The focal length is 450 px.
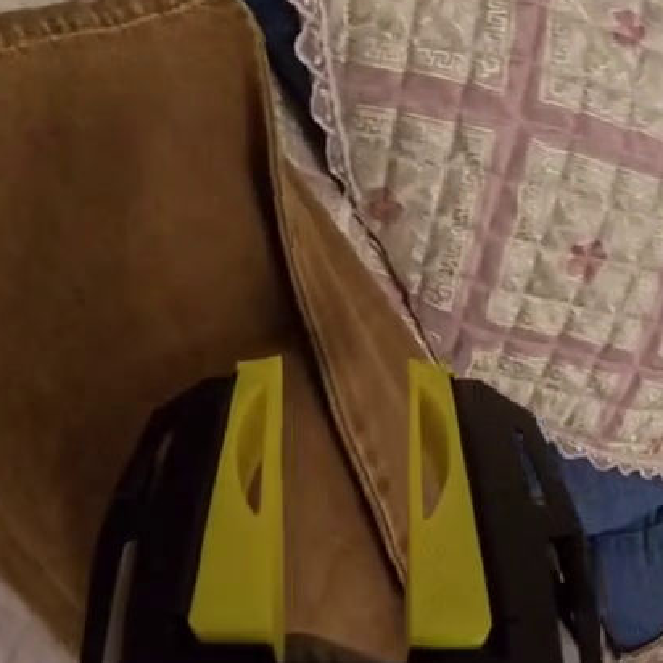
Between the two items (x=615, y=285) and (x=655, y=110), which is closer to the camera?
(x=655, y=110)

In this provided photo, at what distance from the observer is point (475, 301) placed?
510 millimetres

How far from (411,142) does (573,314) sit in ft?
0.892

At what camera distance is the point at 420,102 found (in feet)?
1.351

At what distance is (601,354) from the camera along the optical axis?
506 millimetres

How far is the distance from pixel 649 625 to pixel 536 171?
3.802ft

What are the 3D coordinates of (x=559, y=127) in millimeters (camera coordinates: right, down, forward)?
(227, -209, 399)

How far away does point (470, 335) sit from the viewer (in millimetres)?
533

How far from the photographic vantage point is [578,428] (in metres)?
0.556

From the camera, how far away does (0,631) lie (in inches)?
6.24

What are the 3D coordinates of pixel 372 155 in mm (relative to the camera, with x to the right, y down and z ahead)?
(42, -186, 459)

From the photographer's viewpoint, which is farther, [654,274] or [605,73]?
[654,274]

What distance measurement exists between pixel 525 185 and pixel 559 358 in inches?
8.63

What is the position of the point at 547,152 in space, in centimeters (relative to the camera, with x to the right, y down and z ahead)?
(21.8, -18.6, 41.2)

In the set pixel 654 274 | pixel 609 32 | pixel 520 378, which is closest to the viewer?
pixel 609 32

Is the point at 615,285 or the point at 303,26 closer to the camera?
the point at 303,26

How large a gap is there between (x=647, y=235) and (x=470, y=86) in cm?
26.1

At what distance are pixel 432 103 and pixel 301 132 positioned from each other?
0.151 meters

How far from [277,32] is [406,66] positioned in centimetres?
13.8

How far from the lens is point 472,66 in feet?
1.262

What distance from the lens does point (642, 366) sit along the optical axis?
50.3 cm

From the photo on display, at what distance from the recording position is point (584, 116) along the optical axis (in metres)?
0.391

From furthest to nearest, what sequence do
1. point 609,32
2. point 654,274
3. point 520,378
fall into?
point 520,378
point 654,274
point 609,32
